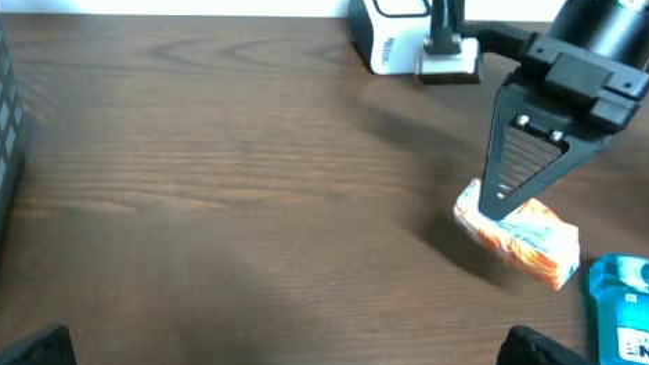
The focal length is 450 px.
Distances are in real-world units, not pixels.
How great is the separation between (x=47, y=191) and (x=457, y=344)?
335 millimetres

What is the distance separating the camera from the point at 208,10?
587 millimetres

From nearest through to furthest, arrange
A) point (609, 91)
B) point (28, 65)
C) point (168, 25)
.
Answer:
point (609, 91)
point (28, 65)
point (168, 25)

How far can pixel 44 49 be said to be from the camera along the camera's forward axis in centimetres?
48.2

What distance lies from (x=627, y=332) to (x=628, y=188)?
8.30 inches

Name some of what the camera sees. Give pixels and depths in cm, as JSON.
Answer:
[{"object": "pack", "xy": [532, 235], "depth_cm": 29.1}, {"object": "scanner", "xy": [397, 39], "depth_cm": 51.5}]

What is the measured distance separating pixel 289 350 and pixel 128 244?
0.474 ft

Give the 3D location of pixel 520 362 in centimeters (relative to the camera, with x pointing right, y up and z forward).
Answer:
(3.9, -3.6, 9.1)

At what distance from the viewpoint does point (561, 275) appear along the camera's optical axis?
0.285 m

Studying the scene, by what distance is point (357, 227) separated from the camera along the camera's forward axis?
0.377 metres

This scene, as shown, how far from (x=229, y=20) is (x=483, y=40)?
15.51 inches

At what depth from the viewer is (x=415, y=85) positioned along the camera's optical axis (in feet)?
1.784

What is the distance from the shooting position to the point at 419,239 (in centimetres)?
37.9

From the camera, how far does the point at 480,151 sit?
18.72 inches

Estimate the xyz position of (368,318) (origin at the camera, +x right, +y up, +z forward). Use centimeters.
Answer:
(3.1, -9.7, 32.0)

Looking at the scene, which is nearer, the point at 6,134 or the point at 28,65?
the point at 6,134

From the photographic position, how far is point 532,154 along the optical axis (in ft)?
0.921

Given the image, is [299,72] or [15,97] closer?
[15,97]
